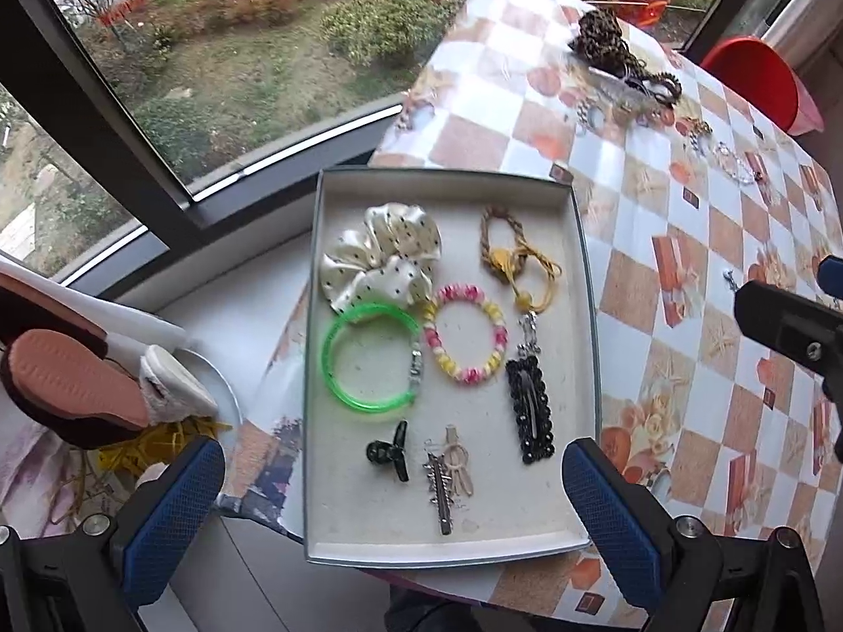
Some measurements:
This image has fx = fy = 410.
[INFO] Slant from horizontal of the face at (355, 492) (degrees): 1
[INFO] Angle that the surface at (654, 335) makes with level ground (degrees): 0
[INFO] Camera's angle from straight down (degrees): 15
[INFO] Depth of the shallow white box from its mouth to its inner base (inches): 1.0
